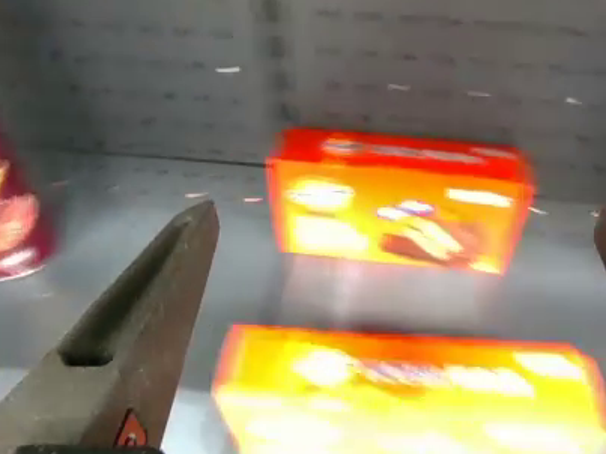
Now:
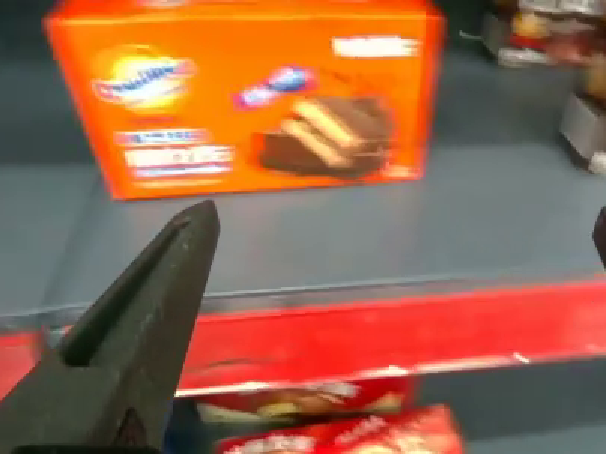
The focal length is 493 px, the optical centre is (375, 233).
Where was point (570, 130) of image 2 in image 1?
out of view
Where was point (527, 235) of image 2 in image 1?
out of view
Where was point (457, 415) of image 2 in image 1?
out of view
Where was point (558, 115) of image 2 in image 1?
out of view
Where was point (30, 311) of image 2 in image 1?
out of view
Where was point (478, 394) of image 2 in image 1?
out of view
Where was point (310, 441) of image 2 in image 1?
out of view
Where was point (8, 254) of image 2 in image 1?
out of view
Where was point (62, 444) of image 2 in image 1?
on the gripper
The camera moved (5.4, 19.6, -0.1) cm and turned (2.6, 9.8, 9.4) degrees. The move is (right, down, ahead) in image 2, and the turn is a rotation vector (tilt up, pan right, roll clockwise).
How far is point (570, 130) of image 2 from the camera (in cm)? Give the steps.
Match in image 1: out of view, so can't triangulate
Depth ~ 33.4 cm
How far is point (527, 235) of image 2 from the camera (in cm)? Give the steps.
Match in image 1: out of view, so can't triangulate
Depth ~ 27.6 cm
